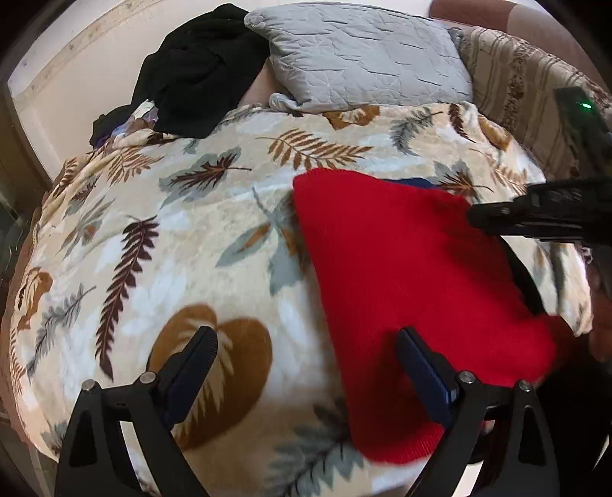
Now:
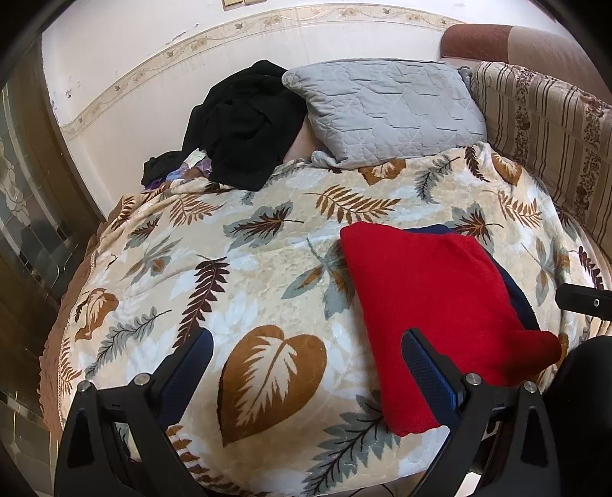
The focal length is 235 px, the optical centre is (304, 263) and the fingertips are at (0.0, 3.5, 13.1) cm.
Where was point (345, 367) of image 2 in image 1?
[298, 367]
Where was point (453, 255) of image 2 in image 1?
[439, 217]
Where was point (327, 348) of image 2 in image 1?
[272, 338]
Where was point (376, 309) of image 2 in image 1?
[339, 284]
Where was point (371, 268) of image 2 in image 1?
[333, 227]
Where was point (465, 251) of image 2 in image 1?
[458, 213]
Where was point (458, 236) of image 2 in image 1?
[445, 194]
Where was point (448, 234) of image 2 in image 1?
[432, 190]
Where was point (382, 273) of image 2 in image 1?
[349, 233]
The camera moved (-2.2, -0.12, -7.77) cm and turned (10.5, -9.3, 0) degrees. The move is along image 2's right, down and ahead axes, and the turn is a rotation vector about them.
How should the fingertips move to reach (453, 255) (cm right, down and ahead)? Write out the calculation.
Same point in image 1: (439, 217)
Lens distortion: too large to triangulate
Estimated depth ≈ 24.7 cm
Right of the camera ≈ 18.2 cm
Down from the camera ≈ -0.9 cm
Offset = (right, down, depth) - fingertips = (18.2, -0.9, 24.7) - (0.0, 3.5, 13.1) = (18.2, -4.4, 11.6) cm
Would the fingertips close on that exact spot? no
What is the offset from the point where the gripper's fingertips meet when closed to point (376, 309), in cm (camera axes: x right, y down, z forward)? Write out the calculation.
Same point in image 1: (339, 284)
Lens distortion: too large to triangulate
Estimated depth ≈ 21.5 cm
Right of the camera ≈ 6.9 cm
Down from the camera ≈ 4.5 cm
Offset = (right, down, depth) - fingertips = (6.9, 4.5, 21.5) - (0.0, 3.5, 13.1) = (6.9, 1.0, 8.4) cm
Would the fingertips close on that exact spot? no
